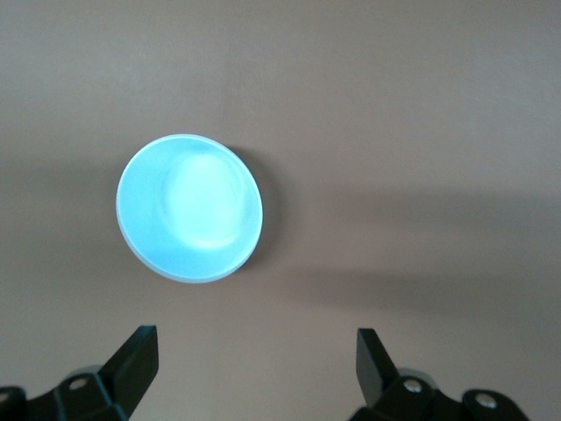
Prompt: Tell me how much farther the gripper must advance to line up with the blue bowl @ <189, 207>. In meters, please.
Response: 0.155 meters

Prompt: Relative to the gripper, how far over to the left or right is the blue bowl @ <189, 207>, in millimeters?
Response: left: 73 millimeters

